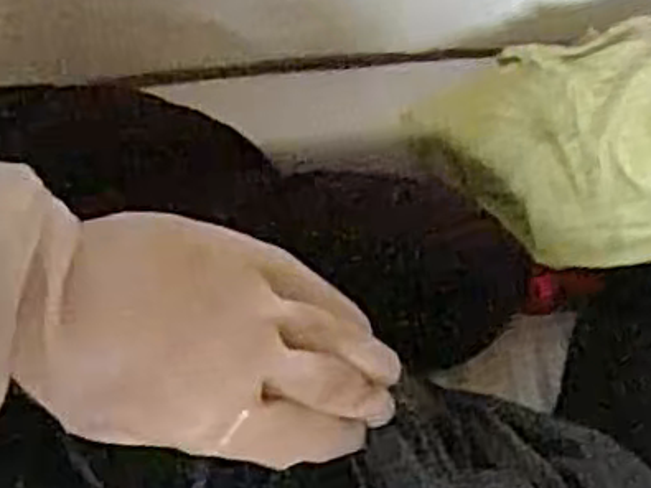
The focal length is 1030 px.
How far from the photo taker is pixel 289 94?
56.5 cm

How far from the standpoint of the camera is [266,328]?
13.69 inches

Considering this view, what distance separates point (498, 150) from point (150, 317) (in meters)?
0.238

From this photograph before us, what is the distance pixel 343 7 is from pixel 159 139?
0.407ft

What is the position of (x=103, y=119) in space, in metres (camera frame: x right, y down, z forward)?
(-0.103, -0.058, 0.502)

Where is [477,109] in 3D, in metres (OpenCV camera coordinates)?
(0.076, -0.067, 0.512)

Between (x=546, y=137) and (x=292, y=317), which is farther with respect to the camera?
(x=546, y=137)

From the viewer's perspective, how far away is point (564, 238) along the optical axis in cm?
52.7

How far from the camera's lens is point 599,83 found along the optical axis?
495mm

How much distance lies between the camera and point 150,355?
1.110 feet

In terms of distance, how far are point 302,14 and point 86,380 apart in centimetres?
27.3

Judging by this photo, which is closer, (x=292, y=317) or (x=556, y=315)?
(x=292, y=317)

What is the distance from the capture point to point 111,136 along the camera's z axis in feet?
1.634

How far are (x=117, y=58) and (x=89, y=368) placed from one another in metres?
0.269

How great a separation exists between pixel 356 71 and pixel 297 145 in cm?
5.7

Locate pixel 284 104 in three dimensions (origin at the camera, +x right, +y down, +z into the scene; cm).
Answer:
(-2.1, -7.4, 56.0)

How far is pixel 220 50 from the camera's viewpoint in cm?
56.8

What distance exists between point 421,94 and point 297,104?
6.7 centimetres

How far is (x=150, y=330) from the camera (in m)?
0.339

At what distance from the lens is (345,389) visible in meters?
0.366
